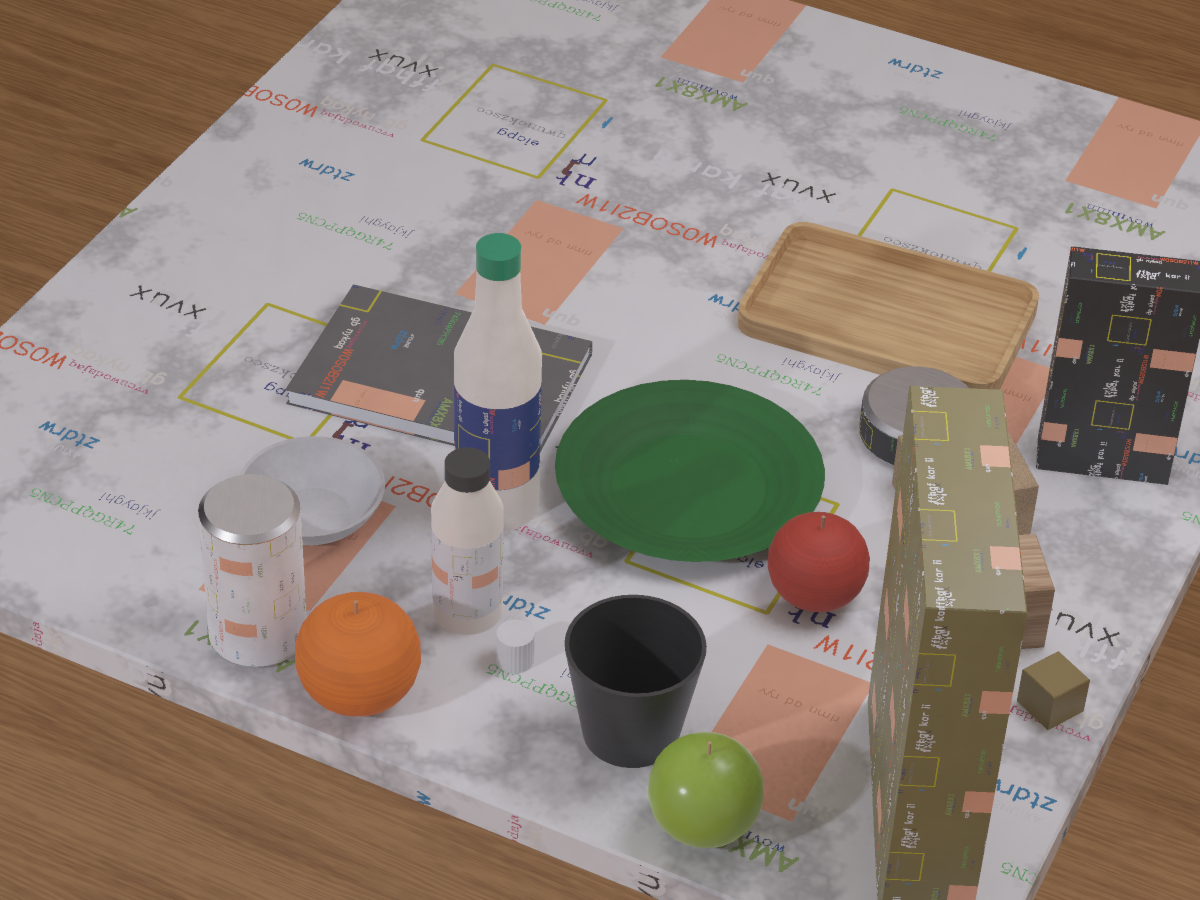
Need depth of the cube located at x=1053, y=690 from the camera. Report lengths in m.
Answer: The camera sees the cube located at x=1053, y=690 at a depth of 1.90m.
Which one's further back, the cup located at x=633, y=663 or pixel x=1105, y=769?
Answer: Seen from the camera, of the cup located at x=633, y=663 and pixel x=1105, y=769 the further one is pixel x=1105, y=769.
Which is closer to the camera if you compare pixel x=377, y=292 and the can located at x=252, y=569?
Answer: Pixel x=377, y=292 and the can located at x=252, y=569 differ in depth, and the closer of them is the can located at x=252, y=569.
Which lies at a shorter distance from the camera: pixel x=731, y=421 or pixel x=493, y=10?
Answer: Comparing pixel x=731, y=421 with pixel x=493, y=10, the nearer to the camera is pixel x=731, y=421.
